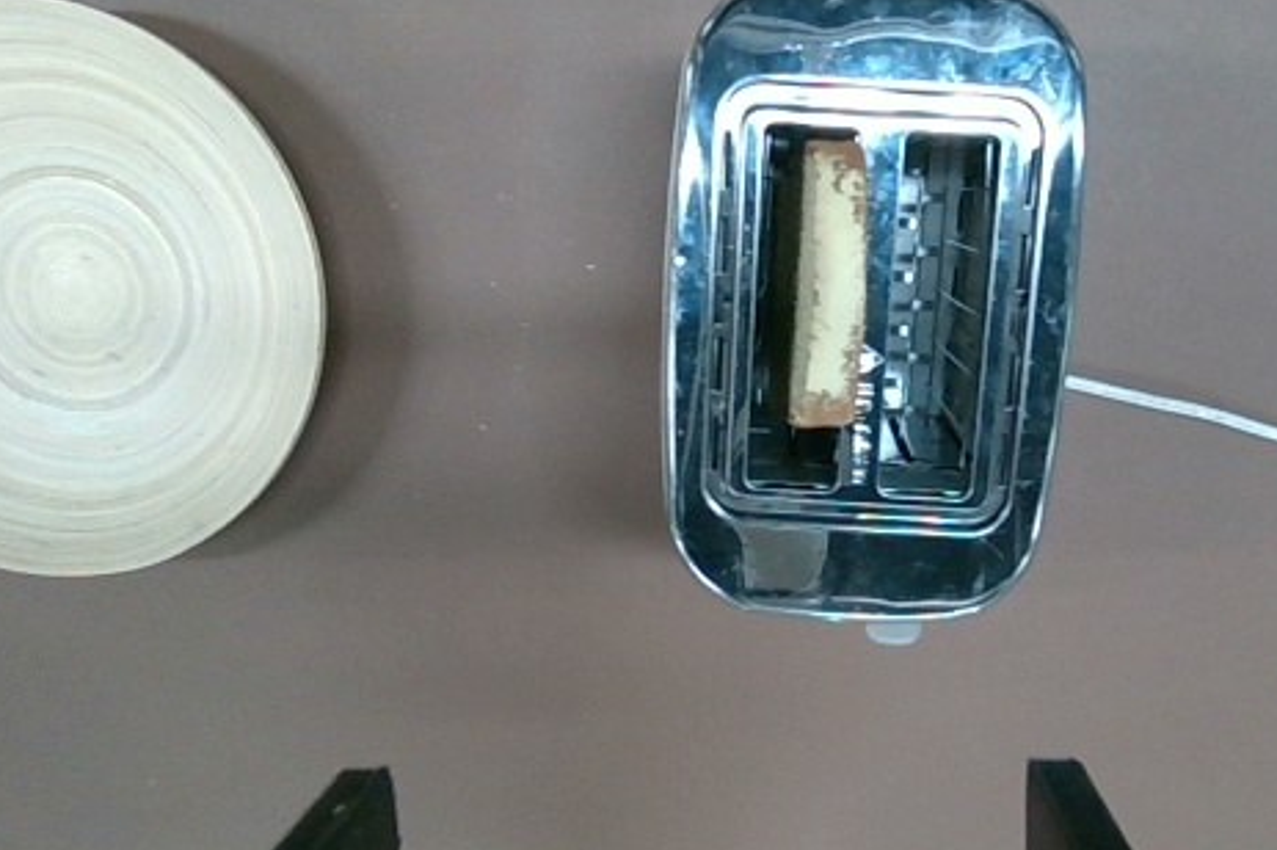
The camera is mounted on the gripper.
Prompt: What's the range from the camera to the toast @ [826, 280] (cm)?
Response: 36.1 cm

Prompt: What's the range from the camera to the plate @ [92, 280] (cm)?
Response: 57.5 cm

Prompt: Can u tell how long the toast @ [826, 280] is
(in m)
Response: 0.101 m

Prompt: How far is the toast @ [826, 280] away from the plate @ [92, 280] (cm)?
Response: 44.6 cm

